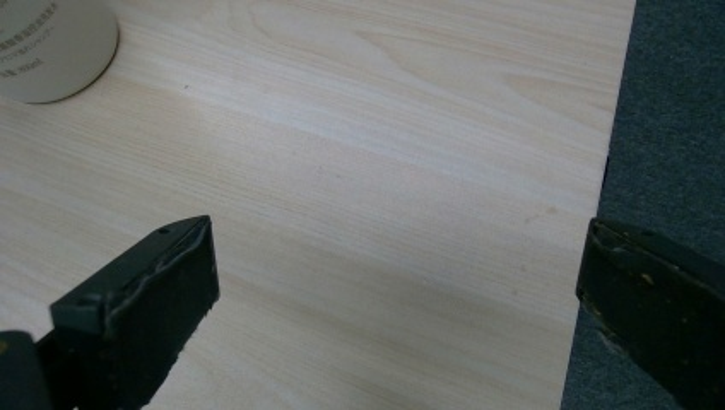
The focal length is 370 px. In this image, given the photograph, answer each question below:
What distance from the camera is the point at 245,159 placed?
0.633 ft

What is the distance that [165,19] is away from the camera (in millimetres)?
226

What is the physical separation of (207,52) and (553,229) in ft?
0.69

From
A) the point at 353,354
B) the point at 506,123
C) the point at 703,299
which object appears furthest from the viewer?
the point at 506,123

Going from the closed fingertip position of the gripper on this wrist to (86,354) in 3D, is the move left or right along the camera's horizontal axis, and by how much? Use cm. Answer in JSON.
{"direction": "left", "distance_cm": 5.1}

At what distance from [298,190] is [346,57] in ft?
0.27

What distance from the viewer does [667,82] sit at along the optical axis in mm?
1050

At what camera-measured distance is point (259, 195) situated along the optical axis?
186mm

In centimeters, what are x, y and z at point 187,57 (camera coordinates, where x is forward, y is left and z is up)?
(21.6, 10.2, 8.6)

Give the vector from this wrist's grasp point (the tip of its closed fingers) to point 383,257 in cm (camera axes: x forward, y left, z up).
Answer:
(6.1, -0.1, -1.8)

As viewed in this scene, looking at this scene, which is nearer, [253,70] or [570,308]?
[570,308]

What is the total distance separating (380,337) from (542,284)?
76mm

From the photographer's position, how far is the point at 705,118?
1.01m

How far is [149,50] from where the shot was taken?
0.22 m

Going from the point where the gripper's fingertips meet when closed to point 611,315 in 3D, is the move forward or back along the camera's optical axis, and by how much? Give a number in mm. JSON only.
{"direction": "back", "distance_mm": 34}

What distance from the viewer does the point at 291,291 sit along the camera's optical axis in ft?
0.56

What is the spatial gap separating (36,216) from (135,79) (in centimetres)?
9.0

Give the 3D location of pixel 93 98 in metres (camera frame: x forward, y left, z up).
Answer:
(0.211, 0.153, 0.061)

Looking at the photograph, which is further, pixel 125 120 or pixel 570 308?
pixel 125 120

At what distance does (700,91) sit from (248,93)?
1331 millimetres

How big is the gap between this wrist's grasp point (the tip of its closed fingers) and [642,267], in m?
0.06

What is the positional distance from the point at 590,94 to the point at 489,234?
9.6cm

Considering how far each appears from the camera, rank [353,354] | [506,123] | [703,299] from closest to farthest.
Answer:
[703,299] → [353,354] → [506,123]

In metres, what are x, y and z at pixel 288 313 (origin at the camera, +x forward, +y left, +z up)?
(0.168, 0.033, -0.049)

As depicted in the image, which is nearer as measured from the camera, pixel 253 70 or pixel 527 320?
pixel 527 320

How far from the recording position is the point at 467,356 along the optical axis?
0.16 m

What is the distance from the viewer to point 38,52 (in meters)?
0.18
